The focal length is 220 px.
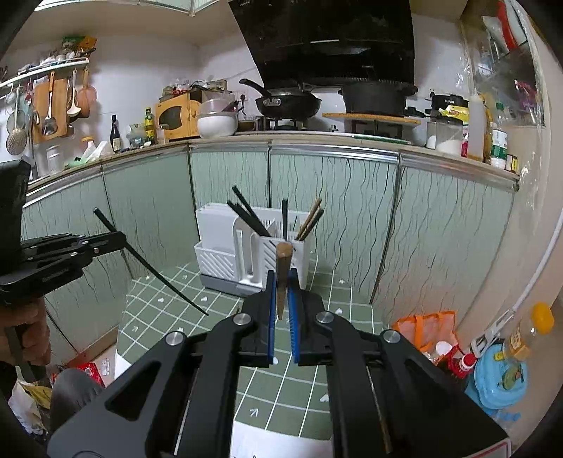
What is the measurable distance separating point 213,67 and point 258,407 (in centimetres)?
190.8

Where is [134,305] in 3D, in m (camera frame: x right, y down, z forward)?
(-0.340, 0.189, 0.398)

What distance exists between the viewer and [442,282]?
58.1 cm

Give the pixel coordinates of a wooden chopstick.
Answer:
(283,254)

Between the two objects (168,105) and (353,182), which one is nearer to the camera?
(353,182)

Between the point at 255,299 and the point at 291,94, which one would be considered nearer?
the point at 255,299

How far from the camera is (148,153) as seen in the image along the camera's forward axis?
74.9cm

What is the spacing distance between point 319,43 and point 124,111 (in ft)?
3.992

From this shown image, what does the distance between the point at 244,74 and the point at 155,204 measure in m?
1.084

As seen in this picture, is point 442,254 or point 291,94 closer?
point 442,254

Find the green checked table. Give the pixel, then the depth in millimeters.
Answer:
(169, 317), 385 millimeters

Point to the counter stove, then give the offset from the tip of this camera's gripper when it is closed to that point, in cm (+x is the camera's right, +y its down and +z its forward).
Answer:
[286, 125], offset (3.5, -53.4, 87.1)

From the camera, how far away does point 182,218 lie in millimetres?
1001

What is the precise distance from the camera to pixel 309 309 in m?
0.089

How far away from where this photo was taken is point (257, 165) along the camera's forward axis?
78.9 centimetres

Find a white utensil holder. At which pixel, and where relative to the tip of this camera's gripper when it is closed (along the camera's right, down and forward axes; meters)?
(214, 226), offset (-0.134, -0.035, 0.302)

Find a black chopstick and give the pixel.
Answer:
(165, 280)

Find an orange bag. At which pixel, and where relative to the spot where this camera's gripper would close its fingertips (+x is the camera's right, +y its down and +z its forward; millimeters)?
(425,331), offset (478, 312, 394)

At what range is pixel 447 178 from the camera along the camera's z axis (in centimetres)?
47.7

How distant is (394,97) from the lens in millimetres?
656

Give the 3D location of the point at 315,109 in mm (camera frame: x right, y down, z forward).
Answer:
(171, -549, 912)

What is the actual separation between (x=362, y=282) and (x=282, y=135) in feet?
1.992

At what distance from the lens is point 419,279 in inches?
24.47
